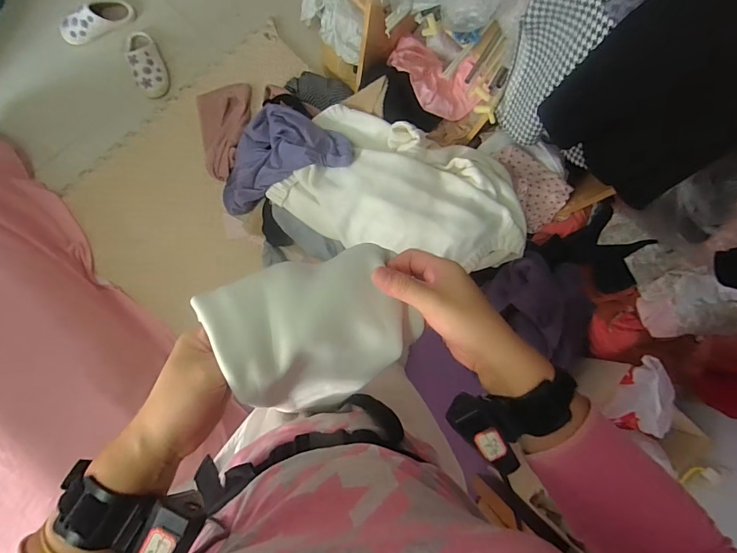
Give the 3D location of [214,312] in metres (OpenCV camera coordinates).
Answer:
(-0.114, 0.027, 0.285)

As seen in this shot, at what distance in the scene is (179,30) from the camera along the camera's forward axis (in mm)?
1538

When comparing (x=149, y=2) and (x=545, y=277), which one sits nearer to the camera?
(x=545, y=277)

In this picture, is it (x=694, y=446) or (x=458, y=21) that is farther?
(x=694, y=446)

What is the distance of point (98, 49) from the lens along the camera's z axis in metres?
1.482

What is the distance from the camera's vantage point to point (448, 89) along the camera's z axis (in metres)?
1.301

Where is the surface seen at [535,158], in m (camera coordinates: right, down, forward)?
(0.580, -0.410, 1.319)

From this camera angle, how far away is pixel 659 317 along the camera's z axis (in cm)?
131.1

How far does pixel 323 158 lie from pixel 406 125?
29.2 centimetres

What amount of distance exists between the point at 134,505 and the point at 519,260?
1.209m

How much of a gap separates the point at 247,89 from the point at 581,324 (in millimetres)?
1531

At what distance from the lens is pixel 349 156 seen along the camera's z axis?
124.9 centimetres

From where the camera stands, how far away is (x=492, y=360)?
306 mm

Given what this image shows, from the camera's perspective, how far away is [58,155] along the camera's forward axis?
1.480 meters

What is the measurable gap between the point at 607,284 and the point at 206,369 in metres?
1.549

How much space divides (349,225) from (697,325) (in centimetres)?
125.3

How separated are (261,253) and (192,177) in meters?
0.397

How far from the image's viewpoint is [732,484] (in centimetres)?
124.2

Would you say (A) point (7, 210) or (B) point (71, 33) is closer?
(A) point (7, 210)

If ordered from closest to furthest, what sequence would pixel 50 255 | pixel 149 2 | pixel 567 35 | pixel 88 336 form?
1. pixel 567 35
2. pixel 88 336
3. pixel 50 255
4. pixel 149 2

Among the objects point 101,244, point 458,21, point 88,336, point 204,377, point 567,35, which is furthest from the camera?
point 101,244

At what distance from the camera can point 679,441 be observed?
1201 millimetres

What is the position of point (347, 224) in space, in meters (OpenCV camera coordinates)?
(-0.068, -0.166, 1.217)
